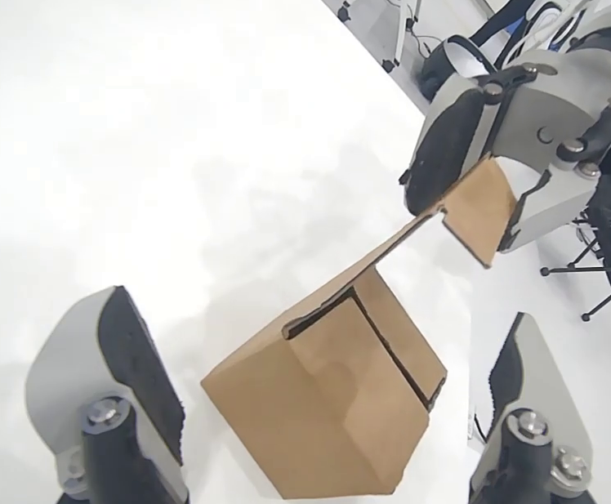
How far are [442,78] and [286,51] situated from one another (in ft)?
7.617

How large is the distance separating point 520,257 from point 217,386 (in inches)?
103.88

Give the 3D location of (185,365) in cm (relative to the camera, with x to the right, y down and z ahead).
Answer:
(-6.4, 6.0, 20.5)

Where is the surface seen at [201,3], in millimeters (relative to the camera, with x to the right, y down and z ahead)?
(-93, -222, 372)

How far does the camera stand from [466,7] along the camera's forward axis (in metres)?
3.934

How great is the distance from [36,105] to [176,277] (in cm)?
12.0

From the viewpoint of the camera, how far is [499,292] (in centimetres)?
202.1

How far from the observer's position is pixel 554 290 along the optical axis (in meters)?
2.541

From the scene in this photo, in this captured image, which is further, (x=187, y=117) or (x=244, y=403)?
(x=187, y=117)

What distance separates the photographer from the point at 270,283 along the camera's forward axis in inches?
10.59

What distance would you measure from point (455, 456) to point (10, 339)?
1.020 ft

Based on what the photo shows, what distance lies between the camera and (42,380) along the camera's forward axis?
0.254 ft

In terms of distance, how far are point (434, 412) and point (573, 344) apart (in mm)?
2660

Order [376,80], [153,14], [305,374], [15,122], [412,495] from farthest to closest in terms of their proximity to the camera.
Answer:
[376,80] → [153,14] → [412,495] → [15,122] → [305,374]

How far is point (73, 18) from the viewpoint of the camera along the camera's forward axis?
0.889 ft

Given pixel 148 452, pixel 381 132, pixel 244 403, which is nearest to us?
pixel 148 452

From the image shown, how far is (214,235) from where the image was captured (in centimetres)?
25.9

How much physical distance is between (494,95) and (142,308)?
19.4 cm

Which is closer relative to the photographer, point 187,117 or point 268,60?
point 187,117

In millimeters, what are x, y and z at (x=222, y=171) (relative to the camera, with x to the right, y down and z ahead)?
(-59, -57, 291)

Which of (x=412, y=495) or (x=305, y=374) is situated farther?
(x=412, y=495)

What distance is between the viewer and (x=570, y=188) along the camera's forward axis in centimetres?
14.8

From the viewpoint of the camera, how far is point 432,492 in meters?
0.262
